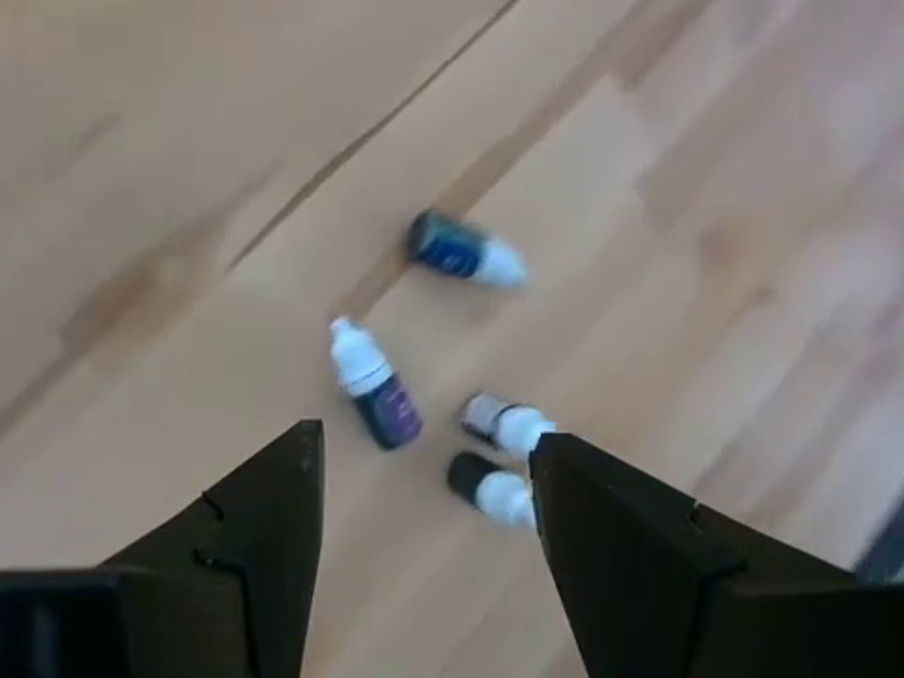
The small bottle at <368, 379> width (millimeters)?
16 mm
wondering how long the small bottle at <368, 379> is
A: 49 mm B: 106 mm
A
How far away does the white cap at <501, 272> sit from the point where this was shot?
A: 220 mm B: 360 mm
A
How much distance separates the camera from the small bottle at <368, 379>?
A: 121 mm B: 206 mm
B
